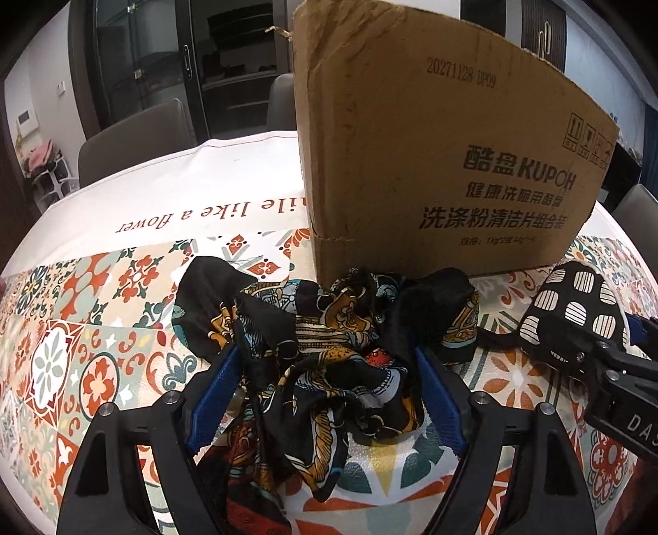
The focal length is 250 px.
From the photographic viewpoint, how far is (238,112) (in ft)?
8.053

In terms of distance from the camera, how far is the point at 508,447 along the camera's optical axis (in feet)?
0.280

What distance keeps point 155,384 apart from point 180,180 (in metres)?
0.285

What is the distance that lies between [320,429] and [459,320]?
76 millimetres

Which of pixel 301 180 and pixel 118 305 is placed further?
pixel 301 180

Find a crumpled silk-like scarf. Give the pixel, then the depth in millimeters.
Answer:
(329, 329), 100 millimeters

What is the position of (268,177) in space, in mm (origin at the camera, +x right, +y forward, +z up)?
(-66, 269, 117)

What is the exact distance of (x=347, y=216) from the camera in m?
0.107

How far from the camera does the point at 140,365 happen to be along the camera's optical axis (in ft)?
0.401

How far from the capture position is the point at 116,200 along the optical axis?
0.285m

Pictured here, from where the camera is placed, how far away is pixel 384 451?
0.313 ft

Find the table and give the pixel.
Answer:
(103, 308)

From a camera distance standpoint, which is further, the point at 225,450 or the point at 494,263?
the point at 494,263

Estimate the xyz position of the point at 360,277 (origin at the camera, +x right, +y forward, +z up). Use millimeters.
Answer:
(17, 123, 1)

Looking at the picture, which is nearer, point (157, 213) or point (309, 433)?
point (309, 433)

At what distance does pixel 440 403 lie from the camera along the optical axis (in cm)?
7.5

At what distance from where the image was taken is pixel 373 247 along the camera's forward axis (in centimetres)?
12.3

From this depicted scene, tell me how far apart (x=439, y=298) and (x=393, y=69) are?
9.2cm

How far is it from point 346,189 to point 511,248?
0.415ft
